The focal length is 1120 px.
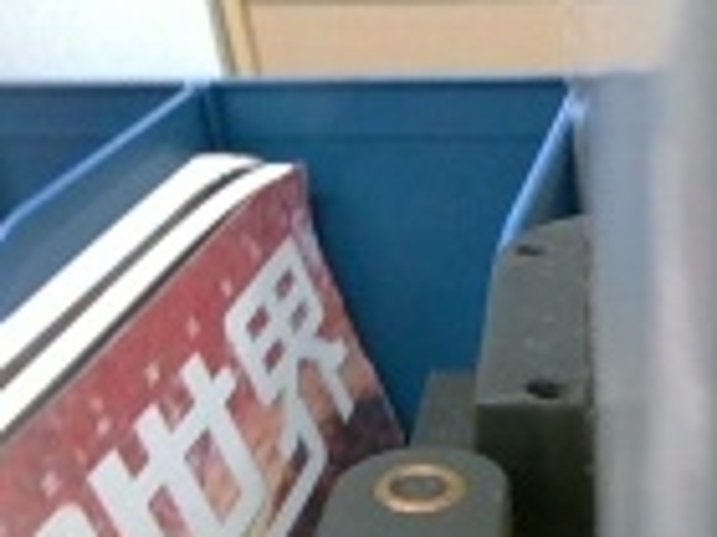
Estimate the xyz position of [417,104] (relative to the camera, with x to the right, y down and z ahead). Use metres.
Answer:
(0.013, -0.034, 0.233)

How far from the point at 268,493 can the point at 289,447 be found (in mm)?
12

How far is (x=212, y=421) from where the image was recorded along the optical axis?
7.93 inches

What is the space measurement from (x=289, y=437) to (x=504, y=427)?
0.453ft

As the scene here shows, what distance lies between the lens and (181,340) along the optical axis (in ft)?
0.650

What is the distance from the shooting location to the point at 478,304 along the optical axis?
0.820 ft

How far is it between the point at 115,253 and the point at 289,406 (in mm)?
44

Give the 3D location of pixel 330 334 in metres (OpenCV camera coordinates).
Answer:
(-0.005, 0.014, 0.246)

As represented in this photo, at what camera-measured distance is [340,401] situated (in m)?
0.244

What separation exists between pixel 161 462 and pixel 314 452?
0.157 ft

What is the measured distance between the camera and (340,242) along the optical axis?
0.254 metres

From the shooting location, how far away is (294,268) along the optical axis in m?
0.237

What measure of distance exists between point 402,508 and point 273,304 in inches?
5.91

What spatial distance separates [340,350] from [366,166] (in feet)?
0.133

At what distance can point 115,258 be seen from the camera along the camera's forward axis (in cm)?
20.7

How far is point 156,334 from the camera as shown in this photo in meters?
0.192

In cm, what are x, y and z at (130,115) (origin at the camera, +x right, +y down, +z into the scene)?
(-4.8, -3.4, 25.7)

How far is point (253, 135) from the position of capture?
0.249 m
